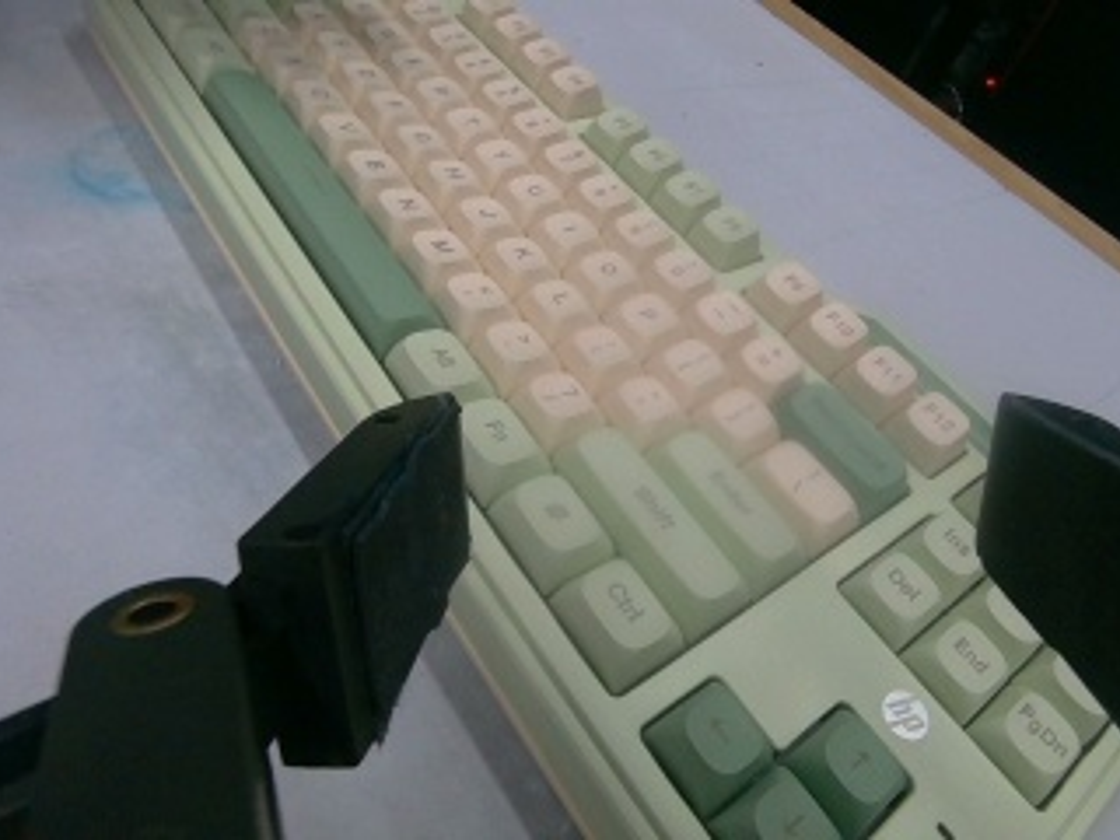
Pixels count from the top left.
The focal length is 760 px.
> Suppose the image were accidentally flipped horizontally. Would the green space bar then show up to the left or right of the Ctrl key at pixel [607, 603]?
right
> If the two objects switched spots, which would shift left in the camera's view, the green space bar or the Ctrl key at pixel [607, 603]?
the Ctrl key
